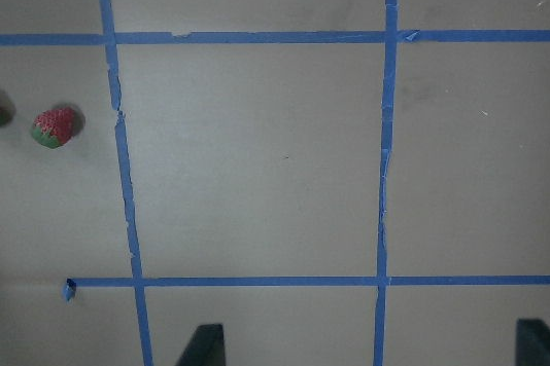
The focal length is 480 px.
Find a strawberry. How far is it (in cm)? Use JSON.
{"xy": [54, 125], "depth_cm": 40.6}
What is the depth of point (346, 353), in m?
0.503
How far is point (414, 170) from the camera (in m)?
0.447
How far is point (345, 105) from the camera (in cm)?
43.0
